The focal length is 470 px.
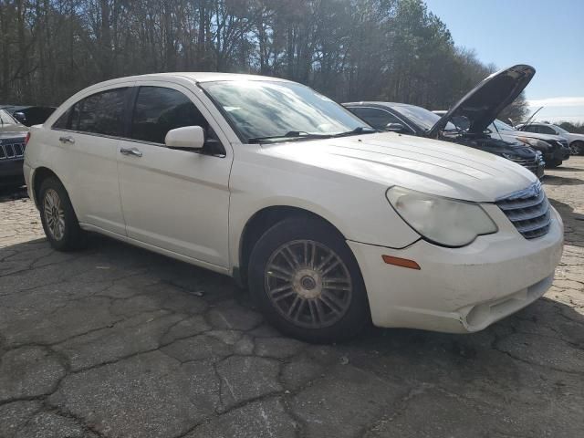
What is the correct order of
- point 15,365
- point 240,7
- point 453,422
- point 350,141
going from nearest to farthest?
point 453,422
point 15,365
point 350,141
point 240,7

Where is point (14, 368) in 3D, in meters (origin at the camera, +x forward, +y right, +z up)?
(2.47, -1.46, -0.79)

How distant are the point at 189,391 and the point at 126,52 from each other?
25422 millimetres

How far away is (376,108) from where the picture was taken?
776 cm

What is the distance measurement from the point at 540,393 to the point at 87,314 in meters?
2.73

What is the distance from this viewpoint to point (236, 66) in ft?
98.1

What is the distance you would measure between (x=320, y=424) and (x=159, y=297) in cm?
181

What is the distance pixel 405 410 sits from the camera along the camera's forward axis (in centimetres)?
214

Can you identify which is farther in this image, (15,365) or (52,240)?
(52,240)

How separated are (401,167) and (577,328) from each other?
1592mm

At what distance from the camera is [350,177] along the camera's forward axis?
2.45 meters

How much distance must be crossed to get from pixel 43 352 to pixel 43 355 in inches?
1.4

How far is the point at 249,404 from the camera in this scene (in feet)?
7.12

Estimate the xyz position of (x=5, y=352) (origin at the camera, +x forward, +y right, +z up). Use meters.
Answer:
(2.63, -1.61, -0.75)

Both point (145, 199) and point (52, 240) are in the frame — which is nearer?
point (145, 199)

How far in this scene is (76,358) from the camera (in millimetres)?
2568

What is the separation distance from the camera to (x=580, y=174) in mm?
12164

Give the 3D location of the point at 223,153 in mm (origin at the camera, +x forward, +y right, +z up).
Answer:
(2977, -438, 414)

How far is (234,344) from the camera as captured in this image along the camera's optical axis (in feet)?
9.02

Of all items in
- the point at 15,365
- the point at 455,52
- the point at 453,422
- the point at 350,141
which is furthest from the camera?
the point at 455,52

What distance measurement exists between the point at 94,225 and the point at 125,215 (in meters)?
0.57

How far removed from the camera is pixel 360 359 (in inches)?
101

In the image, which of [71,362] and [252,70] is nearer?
[71,362]
